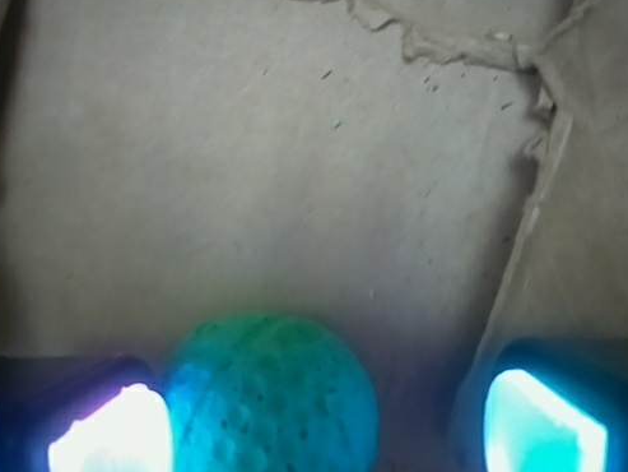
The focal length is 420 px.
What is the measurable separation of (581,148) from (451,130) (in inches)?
1.00

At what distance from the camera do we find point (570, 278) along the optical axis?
82 millimetres

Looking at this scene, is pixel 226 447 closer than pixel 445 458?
Yes

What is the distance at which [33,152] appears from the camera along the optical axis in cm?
8.2

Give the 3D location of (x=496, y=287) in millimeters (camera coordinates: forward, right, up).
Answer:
(87, 38, -11)

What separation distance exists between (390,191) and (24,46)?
7.9 cm

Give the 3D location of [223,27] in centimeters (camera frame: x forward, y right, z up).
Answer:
(8.1, -1.8, 4.1)

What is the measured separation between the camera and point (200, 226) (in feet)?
0.281

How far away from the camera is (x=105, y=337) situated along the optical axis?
88 mm

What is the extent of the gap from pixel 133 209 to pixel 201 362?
0.112 ft

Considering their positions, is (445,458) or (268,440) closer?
(268,440)

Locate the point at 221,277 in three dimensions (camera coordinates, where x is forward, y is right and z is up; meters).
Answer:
(0.087, -0.019, -0.009)

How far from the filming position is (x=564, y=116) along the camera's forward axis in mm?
79

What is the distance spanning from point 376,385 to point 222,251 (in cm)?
4.4

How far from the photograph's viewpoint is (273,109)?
0.084m

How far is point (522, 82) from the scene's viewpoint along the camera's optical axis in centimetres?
8.2

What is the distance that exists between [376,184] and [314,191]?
0.013 meters

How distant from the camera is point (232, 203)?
0.280 feet

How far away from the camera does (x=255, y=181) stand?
8.5cm

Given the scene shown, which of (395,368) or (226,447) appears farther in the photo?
(395,368)
